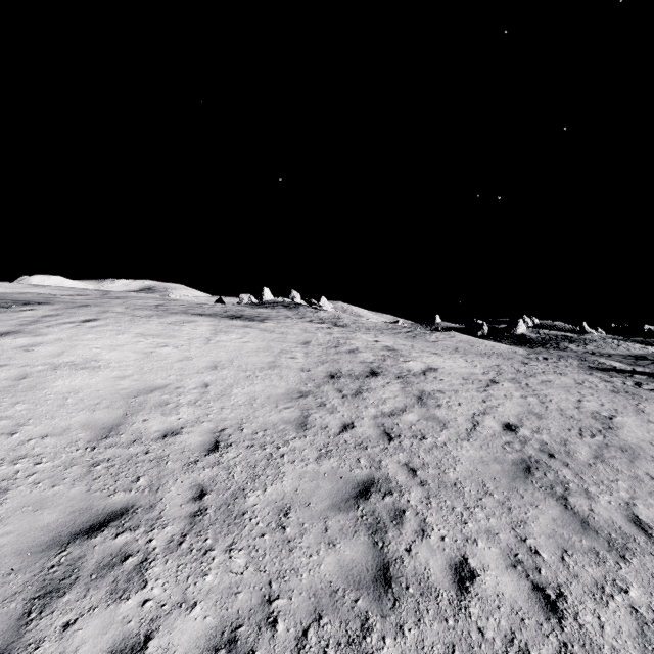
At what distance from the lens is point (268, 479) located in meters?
5.95

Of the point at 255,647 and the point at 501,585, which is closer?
the point at 255,647

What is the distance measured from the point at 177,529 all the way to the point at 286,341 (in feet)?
36.1

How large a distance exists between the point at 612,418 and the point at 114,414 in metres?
15.4

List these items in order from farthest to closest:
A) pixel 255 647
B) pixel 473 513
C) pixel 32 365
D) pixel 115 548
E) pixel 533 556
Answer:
pixel 32 365, pixel 473 513, pixel 533 556, pixel 115 548, pixel 255 647

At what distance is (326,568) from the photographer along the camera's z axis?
14.3 ft

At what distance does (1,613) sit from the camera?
133 inches

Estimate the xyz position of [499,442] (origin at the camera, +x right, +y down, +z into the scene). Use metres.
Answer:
(4.53, 3.05, 8.60)

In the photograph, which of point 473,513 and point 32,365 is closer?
point 473,513

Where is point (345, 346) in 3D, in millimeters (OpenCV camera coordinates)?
(1021, 1076, 17656)

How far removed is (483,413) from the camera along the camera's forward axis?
10.6 metres

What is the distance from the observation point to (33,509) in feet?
15.3

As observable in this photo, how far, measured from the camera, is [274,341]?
48.8ft

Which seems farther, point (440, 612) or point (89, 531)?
point (89, 531)

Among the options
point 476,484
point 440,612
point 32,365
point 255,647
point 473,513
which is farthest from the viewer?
point 32,365

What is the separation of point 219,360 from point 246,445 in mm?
5014

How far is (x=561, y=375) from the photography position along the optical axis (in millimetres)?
18641

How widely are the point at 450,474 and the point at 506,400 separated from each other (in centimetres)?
681

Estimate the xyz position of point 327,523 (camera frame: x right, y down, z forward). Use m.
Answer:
(0.01, 3.09, 5.13)

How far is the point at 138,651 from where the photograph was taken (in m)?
3.24

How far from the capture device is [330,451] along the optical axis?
281 inches

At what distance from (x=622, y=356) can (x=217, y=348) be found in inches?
1736

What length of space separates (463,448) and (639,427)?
7502 millimetres
